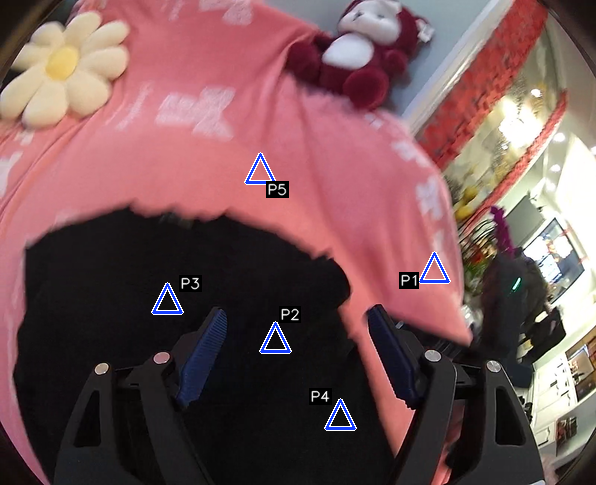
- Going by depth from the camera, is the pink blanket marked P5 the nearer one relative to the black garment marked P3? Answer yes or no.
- No.
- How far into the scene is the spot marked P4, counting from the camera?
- 19cm.
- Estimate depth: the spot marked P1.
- 47cm.
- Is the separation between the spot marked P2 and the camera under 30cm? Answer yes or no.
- Yes.
